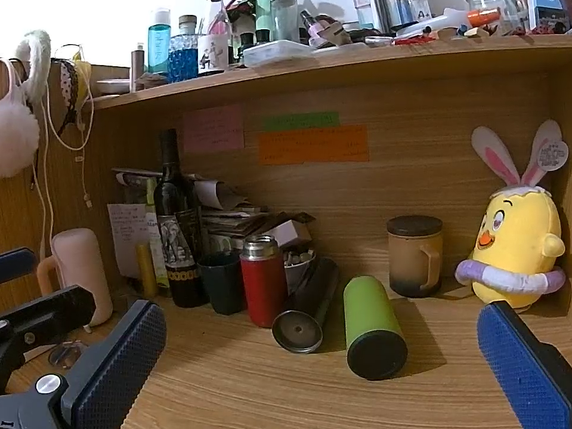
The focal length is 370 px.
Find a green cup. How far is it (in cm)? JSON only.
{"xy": [373, 332], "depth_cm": 36.5}
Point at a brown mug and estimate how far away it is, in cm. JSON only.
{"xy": [416, 240], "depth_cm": 53.7}
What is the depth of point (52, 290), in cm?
44.5
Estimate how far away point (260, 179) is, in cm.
70.4
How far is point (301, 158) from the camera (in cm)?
66.9
